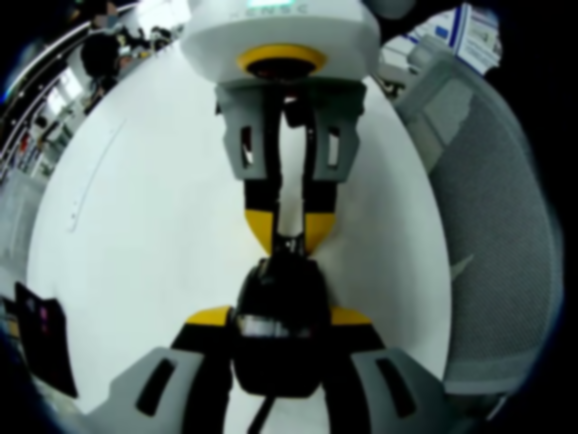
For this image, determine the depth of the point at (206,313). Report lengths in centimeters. 9.1 cm
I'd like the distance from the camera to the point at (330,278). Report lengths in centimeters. 15.8 cm
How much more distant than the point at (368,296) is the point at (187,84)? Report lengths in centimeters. 17.5 cm
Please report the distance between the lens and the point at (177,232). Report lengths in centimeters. 17.9 cm
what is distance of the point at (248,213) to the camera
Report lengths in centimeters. 14.1 cm
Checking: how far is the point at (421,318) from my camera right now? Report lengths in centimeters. 13.5 cm
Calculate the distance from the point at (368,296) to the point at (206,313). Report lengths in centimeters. 13.3 cm
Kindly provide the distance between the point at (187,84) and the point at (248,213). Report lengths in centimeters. 41.9 cm
